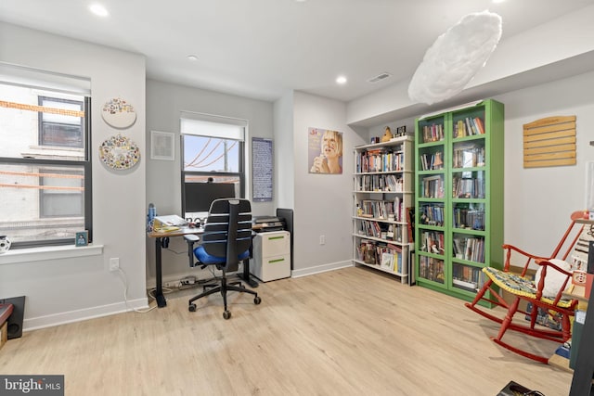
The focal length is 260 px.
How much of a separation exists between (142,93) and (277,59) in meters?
1.40

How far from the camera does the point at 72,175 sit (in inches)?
97.9

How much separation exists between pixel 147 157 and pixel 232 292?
75.1 inches

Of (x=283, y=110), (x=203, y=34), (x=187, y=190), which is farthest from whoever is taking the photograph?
(x=283, y=110)

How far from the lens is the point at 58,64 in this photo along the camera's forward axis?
2275mm

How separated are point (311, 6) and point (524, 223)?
2835 mm

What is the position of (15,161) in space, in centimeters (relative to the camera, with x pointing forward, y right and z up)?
(225, -245, 32)

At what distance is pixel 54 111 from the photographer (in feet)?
7.97

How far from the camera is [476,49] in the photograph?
1104 millimetres

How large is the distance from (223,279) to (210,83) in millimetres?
2395

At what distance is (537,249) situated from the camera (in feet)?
8.26

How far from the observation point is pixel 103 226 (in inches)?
96.3

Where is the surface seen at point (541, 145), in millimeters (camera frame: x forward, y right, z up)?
(2475, 2339, 506)

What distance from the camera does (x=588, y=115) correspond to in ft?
7.30

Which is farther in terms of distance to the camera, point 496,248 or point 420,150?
point 420,150

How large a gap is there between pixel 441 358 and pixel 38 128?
12.7ft

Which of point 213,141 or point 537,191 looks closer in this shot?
point 537,191

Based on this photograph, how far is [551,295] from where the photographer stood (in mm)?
1843

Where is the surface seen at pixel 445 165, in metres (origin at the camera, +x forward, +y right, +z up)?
(2.97, 1.70, 0.37)

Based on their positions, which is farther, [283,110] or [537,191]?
[283,110]

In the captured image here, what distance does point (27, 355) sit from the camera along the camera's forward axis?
1839 millimetres

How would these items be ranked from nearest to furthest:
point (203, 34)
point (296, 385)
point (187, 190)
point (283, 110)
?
point (296, 385)
point (203, 34)
point (187, 190)
point (283, 110)

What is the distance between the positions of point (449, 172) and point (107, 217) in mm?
3601
